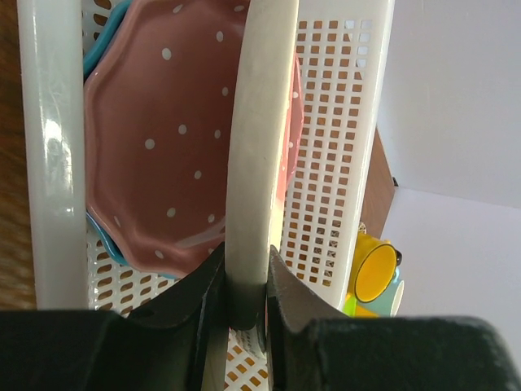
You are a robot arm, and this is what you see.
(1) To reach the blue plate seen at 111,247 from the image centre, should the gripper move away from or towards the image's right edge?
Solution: away from
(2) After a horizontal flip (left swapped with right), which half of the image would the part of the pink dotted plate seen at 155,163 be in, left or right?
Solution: right
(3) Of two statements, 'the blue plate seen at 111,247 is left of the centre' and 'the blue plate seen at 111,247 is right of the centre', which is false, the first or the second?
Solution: the second
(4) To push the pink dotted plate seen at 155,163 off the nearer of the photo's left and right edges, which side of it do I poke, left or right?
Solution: right
